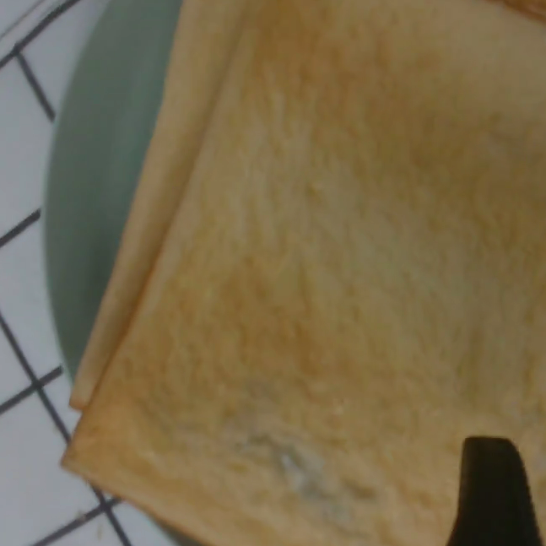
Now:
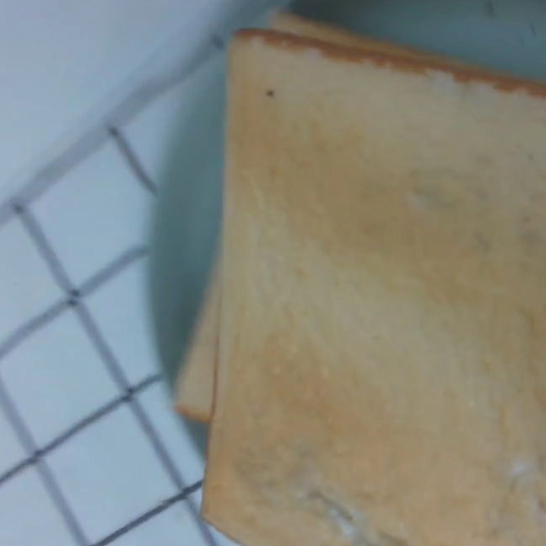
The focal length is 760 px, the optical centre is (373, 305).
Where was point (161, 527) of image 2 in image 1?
[79, 543]
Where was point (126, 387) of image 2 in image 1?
[32, 378]
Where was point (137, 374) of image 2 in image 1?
[41, 363]
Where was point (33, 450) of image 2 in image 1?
out of view
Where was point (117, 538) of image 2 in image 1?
out of view
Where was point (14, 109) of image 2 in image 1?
out of view
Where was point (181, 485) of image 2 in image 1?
[103, 496]
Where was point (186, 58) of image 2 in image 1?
out of view
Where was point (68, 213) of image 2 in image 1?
out of view
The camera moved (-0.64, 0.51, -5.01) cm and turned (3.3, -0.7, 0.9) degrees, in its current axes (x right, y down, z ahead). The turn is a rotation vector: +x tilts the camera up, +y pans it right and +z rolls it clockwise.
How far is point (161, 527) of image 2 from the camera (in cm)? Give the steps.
In image 1: (79, 543)
Lens distortion: small
With the camera's turn undone = (79, 543) rotated by (-3.3, 0.7, -0.9) degrees = (88, 595)
Parallax in x = 88 − 161 = -73 px
Pixels from centre = 88 − 373 = -285 px
Depth = (focal length × move right − pixels from centre × move ahead) ÷ parallax = (760 × (-0.64) − (-285) × (-5.01)) ÷ (-73) = (-486.4 − 1427.85) ÷ (-73) = -1914.25 ÷ (-73) = 26.2 cm
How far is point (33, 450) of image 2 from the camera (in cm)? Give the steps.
In image 1: out of view, so can't triangulate
Depth by eye ≈ 28.1 cm
